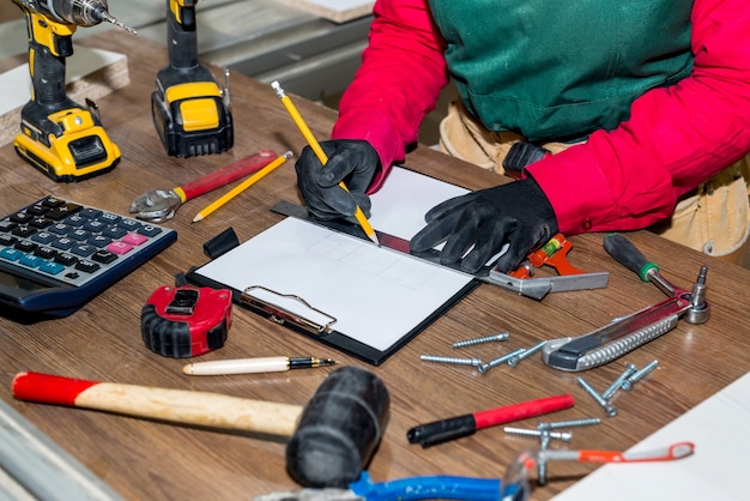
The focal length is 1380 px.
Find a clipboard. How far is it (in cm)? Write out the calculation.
Location: (346, 276)
Opposite edges: (191, 281), (473, 276)
Apparent size = √((473 − 191)² + (281 − 276)²) = 282 px
Physical size ≈ 25.1 cm
Depth = focal length × physical size ÷ apparent size = 1380 × 25.1 ÷ 282 = 122.8 cm
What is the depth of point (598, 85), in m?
1.390
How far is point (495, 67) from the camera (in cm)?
141.4
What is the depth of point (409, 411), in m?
1.080
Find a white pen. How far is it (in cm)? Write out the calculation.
Location: (254, 366)
Opposite edges: (182, 369), (334, 361)
Apparent size = √((334 − 182)² + (369 − 361)²) = 152 px
Physical size ≈ 12.3 cm
Depth = focal length × physical size ÷ apparent size = 1380 × 12.3 ÷ 152 = 111.7 cm
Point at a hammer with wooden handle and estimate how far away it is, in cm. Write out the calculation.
Location: (308, 428)
Opposite edges: (13, 385), (380, 432)
Apparent size = √((380 − 13)² + (432 − 385)²) = 370 px
Physical size ≈ 27.3 cm
Depth = focal length × physical size ÷ apparent size = 1380 × 27.3 ÷ 370 = 101.8 cm
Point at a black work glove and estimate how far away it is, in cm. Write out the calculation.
Location: (489, 225)
Opposite edges: (411, 242), (554, 212)
Apparent size = √((554 − 411)² + (242 − 212)²) = 146 px
Physical size ≈ 13.3 cm
Depth = focal length × physical size ÷ apparent size = 1380 × 13.3 ÷ 146 = 125.7 cm
